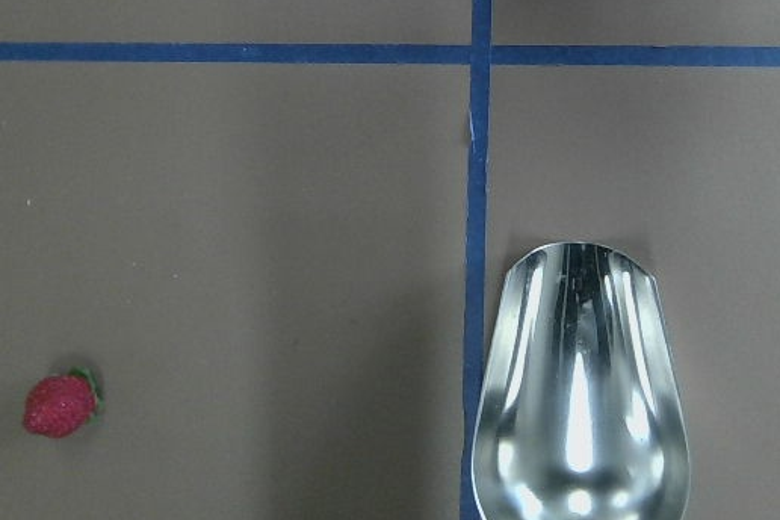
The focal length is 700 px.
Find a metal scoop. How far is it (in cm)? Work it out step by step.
Pixel: (576, 401)
Edge pixels: (482, 388), (676, 388)
Size in pixels = 676 - 482 = 194 px
Real size: about 9.2 cm
Depth = focal length * real size / size in pixels = 700 * 9.2 / 194 = 33.2 cm
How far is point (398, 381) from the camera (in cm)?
35.8
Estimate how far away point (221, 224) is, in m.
0.36
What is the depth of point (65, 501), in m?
0.37
